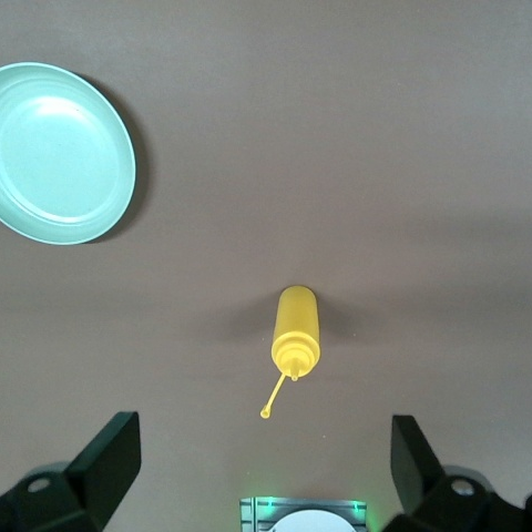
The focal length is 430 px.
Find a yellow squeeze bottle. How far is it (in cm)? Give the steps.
Pixel: (296, 337)
Edges: (272, 350), (319, 358)
Size in the image = sqrt((319 - 272)^2 + (358 - 350)^2) = 48 px
True size ≈ 4.6 cm
Depth = focal length * true size / size in the image = 430 * 4.6 / 48 = 41.2 cm
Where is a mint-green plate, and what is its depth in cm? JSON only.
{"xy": [44, 146], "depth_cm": 49.2}
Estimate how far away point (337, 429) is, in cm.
61.7
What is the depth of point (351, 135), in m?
0.484
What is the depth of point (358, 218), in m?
0.514
